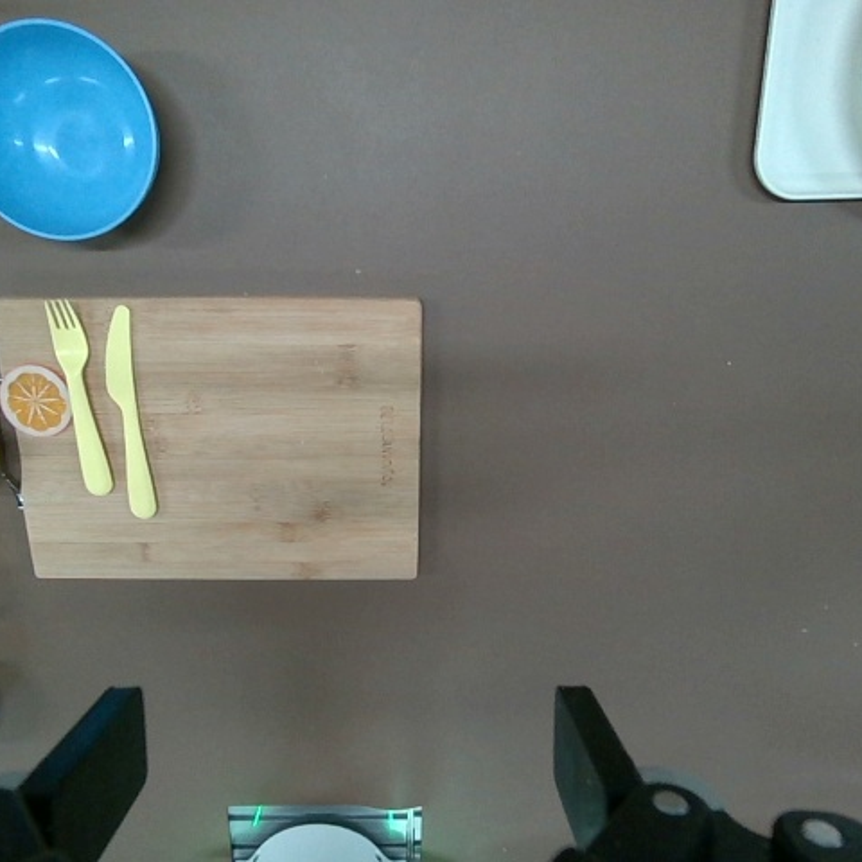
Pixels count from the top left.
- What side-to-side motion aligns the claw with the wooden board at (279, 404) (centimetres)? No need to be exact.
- Just about 8 centimetres to the left.
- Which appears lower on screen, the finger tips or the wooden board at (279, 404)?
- In the picture, the finger tips appear lower than the wooden board at (279, 404).
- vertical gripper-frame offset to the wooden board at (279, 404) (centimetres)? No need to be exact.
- Go 5 centimetres up.
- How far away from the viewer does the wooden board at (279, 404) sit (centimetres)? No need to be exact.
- The depth is 55 centimetres.
